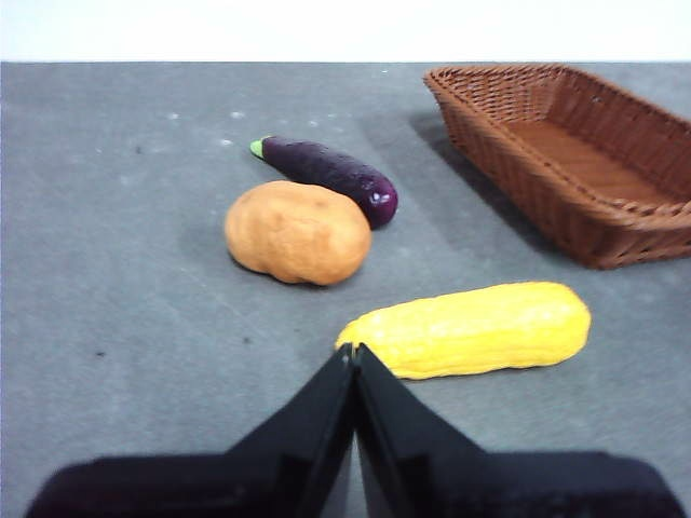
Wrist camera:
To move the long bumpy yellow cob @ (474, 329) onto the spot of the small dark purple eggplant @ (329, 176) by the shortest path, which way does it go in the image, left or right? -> Left
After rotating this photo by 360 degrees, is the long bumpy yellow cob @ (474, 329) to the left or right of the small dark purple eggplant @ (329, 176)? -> Right
